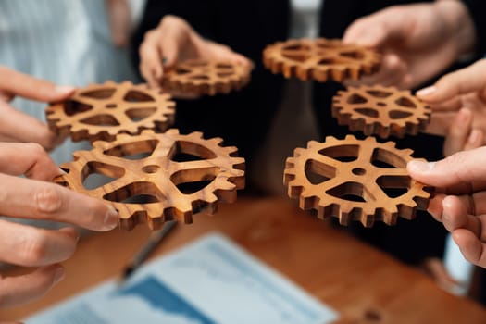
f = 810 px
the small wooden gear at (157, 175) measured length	10 cm
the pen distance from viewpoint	61 cm
